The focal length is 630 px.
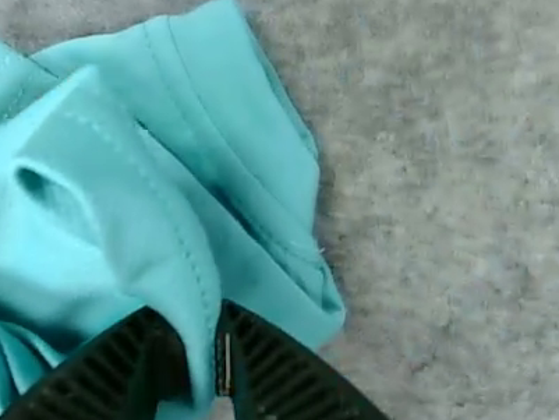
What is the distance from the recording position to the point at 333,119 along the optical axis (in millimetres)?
197

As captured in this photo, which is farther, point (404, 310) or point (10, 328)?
point (404, 310)

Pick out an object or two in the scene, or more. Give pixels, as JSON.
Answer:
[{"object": "teal shirt", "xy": [70, 219]}]

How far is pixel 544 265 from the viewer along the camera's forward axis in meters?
0.218

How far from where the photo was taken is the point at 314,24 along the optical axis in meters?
0.192

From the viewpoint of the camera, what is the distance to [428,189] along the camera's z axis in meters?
0.206

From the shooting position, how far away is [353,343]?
208 millimetres

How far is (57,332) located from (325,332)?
6.9cm

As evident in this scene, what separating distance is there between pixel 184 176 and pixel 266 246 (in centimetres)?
2.9

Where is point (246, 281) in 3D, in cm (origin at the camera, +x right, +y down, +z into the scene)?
(-0.9, 1.8, 16.3)

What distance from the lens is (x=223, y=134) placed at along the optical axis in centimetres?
16.7

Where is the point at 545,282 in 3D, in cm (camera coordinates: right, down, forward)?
(8.7, 2.4, 21.9)

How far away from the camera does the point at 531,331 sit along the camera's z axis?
0.725 feet

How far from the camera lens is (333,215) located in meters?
0.201

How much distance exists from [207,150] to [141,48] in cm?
3.1

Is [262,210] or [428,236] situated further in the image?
[428,236]

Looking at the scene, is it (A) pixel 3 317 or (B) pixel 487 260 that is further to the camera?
(B) pixel 487 260
